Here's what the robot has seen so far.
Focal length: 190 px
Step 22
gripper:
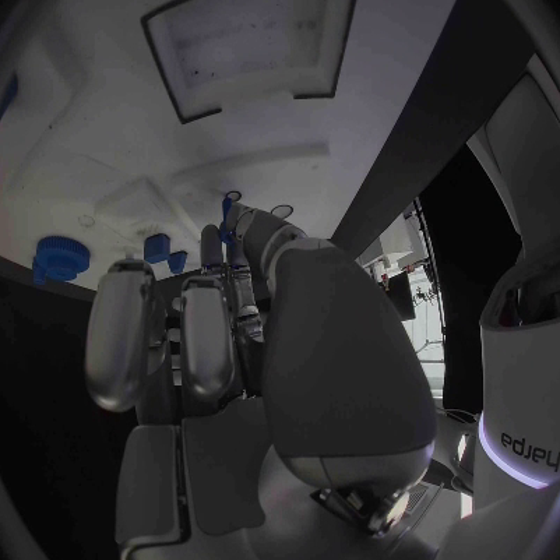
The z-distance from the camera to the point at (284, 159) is 12 centimeters.
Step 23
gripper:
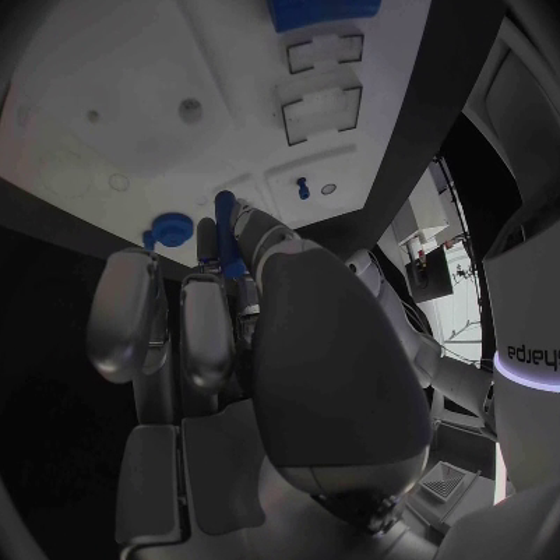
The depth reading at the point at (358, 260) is 40 centimeters.
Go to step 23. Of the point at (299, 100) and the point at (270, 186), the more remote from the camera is the point at (270, 186).
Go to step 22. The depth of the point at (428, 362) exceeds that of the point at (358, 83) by 262 centimeters.
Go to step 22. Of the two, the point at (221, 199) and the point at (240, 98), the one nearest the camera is the point at (240, 98).
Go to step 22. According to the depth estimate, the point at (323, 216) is 20 centimeters from the camera.
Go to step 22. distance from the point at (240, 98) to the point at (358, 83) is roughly 6 centimeters
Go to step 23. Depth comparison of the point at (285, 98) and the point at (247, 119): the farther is the point at (247, 119).
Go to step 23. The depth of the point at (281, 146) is 18 centimeters.
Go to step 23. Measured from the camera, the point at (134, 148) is 11 centimeters away.
